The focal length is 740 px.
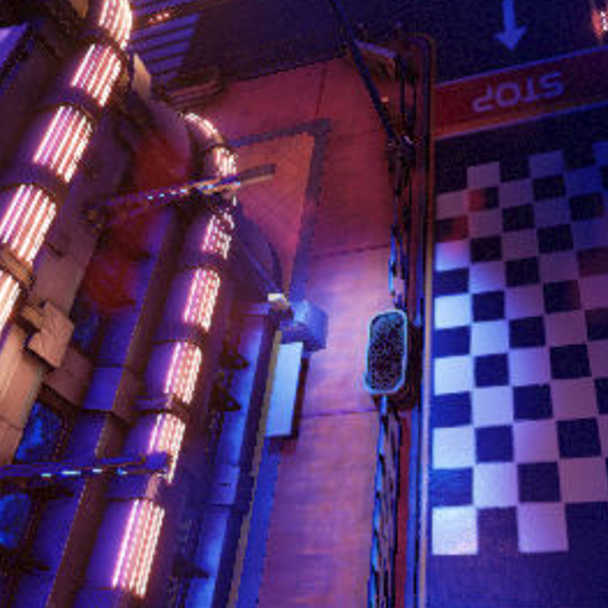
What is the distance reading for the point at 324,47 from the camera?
26616 millimetres

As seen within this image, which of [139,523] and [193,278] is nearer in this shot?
[139,523]

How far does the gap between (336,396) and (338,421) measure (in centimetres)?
70

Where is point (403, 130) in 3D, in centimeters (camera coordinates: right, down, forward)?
(326, -565, 2314)

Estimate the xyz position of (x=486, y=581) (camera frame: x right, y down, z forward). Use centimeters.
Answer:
(369, 541, 1508)

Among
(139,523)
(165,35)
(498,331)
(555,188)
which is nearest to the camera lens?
(139,523)

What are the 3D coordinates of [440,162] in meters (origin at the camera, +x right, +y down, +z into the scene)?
(4.22, -4.37, 21.95)

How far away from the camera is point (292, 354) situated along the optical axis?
62.4ft

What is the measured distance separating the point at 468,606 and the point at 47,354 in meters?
9.28

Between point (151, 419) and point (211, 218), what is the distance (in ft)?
16.1

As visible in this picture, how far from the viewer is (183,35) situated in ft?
108

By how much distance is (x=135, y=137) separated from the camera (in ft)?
50.6

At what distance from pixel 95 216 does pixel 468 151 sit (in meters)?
12.1

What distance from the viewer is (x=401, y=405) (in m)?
17.6

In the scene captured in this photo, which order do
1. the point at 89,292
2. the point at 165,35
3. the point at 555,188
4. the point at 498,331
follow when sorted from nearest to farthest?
the point at 89,292 < the point at 498,331 < the point at 555,188 < the point at 165,35

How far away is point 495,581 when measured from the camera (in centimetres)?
1500

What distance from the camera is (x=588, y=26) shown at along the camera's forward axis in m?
22.7

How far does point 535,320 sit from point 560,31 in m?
11.2

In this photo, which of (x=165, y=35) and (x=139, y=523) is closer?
(x=139, y=523)

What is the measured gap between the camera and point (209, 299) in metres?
16.0

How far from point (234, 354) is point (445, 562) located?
7302mm

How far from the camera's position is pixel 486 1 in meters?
25.5
